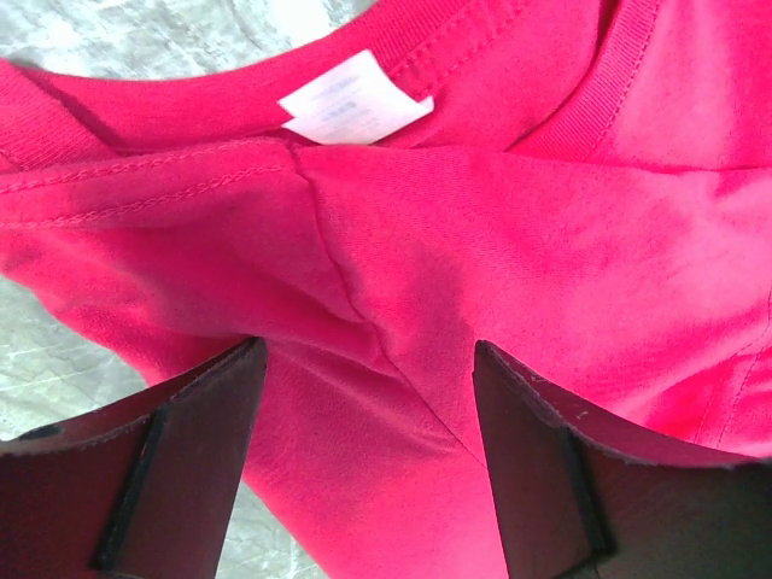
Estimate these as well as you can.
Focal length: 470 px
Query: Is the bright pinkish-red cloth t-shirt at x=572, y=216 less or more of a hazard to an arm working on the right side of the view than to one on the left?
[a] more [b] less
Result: a
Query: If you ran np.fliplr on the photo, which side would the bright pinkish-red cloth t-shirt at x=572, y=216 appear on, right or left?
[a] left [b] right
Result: a
